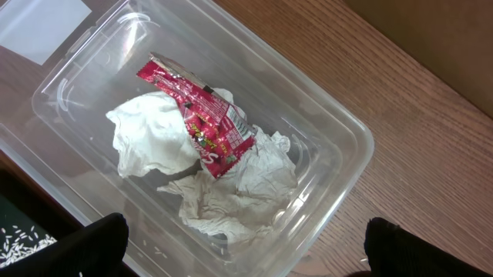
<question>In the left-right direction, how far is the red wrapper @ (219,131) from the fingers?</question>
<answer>0.027 m left</answer>
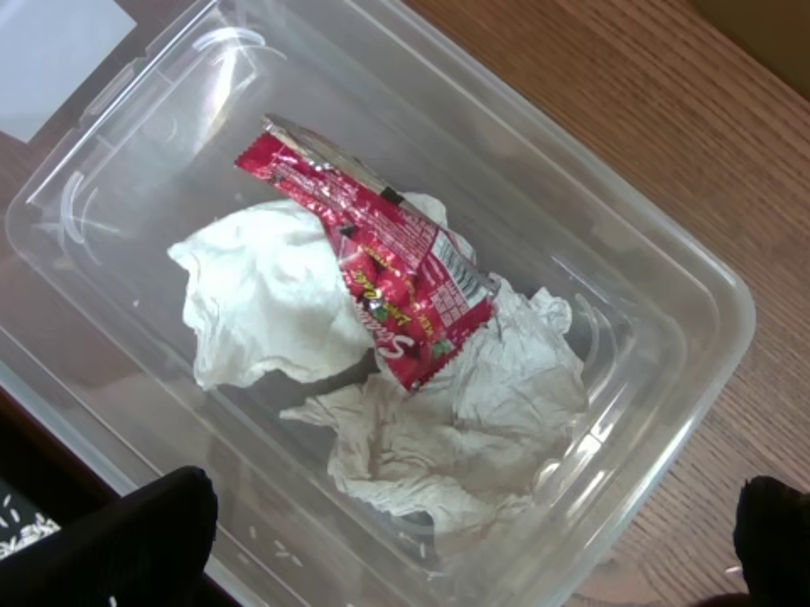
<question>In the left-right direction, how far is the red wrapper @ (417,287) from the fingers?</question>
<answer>0.027 m left</answer>
